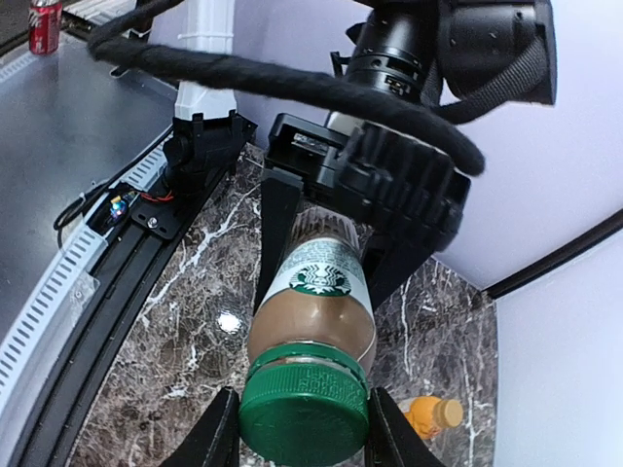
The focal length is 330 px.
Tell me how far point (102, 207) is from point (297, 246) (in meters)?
0.371

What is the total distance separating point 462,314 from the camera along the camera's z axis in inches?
25.60

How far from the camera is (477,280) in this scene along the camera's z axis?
0.782 m

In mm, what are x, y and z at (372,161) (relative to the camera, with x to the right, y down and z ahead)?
(16, -17, 74)

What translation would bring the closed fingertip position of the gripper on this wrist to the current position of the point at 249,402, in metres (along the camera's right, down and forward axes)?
(-0.015, -0.007, -0.012)

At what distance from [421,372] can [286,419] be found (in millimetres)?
523

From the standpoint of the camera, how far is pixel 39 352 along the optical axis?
0.275 meters

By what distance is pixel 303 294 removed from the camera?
11.4 centimetres

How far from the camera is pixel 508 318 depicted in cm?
70.4

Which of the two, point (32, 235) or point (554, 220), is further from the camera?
point (554, 220)

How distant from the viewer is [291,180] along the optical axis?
0.145m

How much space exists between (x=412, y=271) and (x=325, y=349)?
0.079 m

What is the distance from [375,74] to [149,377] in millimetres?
370

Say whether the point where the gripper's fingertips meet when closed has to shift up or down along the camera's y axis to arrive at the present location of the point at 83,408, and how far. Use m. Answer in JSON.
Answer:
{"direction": "down", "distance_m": 0.138}

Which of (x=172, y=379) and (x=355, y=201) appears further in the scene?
(x=172, y=379)

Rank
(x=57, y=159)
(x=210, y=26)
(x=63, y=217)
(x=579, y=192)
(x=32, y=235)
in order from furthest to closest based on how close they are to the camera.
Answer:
(x=579, y=192) > (x=57, y=159) > (x=63, y=217) > (x=32, y=235) > (x=210, y=26)

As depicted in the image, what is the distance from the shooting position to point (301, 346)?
0.309 ft

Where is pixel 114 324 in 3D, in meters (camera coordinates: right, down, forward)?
(-0.221, 0.106, 0.340)

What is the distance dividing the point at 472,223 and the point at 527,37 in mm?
602

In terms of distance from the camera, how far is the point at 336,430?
8.0cm

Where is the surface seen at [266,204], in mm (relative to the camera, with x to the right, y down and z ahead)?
(-17, -13, 152)

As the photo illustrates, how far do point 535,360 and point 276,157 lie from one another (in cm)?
73.9

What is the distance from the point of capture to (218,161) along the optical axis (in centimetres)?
38.7

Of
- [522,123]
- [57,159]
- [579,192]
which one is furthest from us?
[579,192]

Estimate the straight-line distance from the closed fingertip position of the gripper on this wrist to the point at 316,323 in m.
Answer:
0.026

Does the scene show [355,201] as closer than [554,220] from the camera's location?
Yes

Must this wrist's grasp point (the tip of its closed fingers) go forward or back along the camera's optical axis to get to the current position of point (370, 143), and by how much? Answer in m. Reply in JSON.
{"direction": "back", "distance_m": 0.020}
